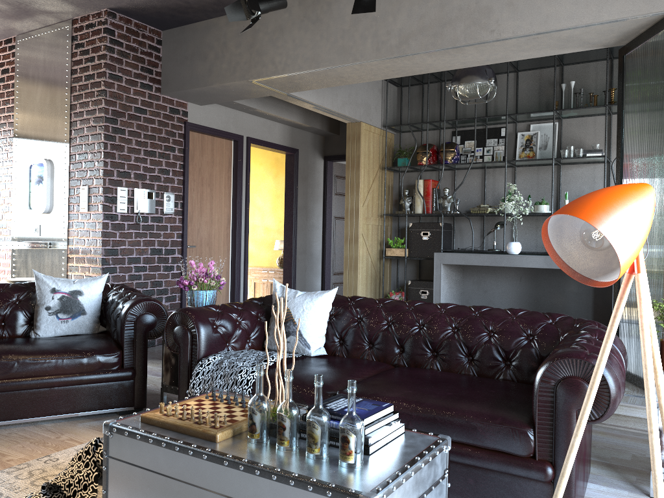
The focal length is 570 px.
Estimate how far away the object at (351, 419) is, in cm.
195.6
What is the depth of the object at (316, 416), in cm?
202.7
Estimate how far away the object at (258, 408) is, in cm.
216.7
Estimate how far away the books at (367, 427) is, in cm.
224.7
